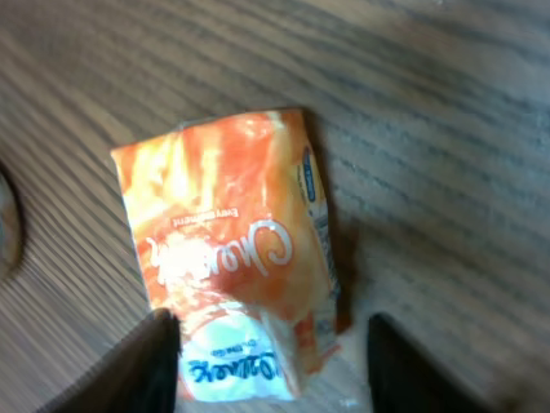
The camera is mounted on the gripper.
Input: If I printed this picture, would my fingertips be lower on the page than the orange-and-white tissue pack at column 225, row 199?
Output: yes
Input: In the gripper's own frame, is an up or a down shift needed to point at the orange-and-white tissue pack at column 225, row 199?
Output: up
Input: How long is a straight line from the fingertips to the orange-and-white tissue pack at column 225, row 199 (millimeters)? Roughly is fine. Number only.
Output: 34
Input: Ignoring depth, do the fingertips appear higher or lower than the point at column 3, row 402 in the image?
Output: higher
